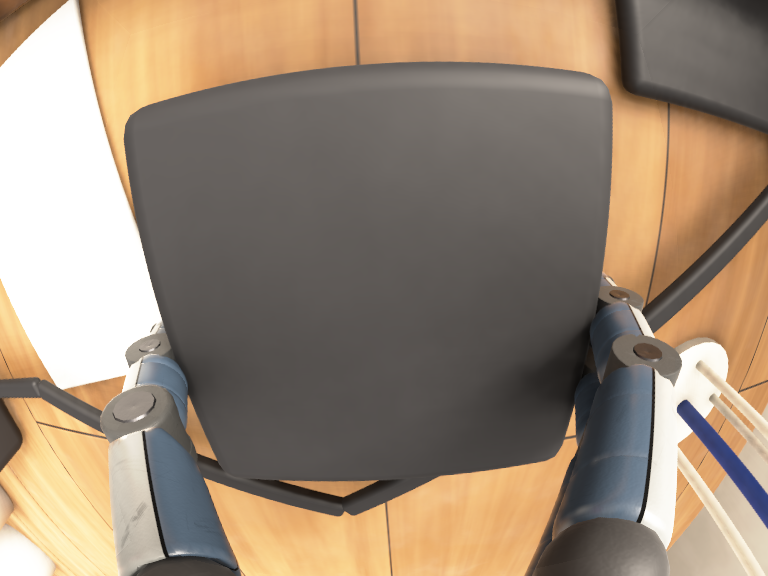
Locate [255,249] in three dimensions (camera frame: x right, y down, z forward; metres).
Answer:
(-0.031, -0.009, 0.086)

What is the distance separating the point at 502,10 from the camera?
0.104m

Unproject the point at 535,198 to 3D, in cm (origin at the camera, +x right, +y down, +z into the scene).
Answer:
(3.6, -2.1, 8.2)

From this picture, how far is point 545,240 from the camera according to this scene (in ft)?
0.282

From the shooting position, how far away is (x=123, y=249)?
0.132m

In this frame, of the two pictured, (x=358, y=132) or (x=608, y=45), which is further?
(x=608, y=45)

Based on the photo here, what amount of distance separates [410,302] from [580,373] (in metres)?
0.060

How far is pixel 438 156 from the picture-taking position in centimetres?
7.8

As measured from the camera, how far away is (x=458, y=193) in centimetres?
8.2

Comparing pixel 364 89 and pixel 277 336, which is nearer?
pixel 364 89

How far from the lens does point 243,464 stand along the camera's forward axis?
0.376 ft

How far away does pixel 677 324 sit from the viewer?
0.154 m

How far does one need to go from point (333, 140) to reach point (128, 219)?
10.6 cm

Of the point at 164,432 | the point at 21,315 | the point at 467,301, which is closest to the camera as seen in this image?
the point at 164,432

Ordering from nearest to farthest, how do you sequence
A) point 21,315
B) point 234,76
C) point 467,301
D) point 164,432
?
point 164,432 → point 467,301 → point 234,76 → point 21,315

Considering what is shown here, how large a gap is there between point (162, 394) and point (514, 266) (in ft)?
0.302

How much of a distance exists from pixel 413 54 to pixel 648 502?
0.135 metres

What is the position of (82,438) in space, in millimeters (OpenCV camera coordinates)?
(-206, 103, 184)

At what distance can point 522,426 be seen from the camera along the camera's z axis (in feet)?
0.357

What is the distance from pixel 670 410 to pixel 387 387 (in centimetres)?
7.1

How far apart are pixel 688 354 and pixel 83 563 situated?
684 mm

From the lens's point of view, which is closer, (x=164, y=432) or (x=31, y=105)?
(x=164, y=432)

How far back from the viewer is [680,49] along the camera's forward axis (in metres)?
0.094
